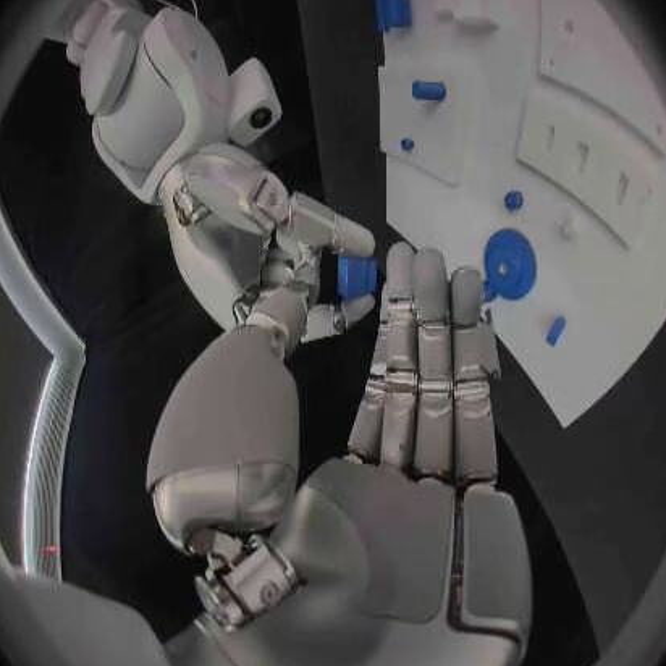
> Could you work out the distance between the spot at pixel (440, 162) and the spot at pixel (435, 191) in mm?
42 mm
> Could you work out the distance between the spot at pixel (377, 170) and the spot at pixel (451, 238) in mm?
192 mm
> Could you work out the distance between the spot at pixel (516, 191) and the spot at pixel (396, 109) in mm?
177 mm
> What's the range from the camera to the spot at pixel (377, 170) in mm?
364 mm
> How far is the spot at pixel (369, 139) from where the picture was taken in mm?
345 mm
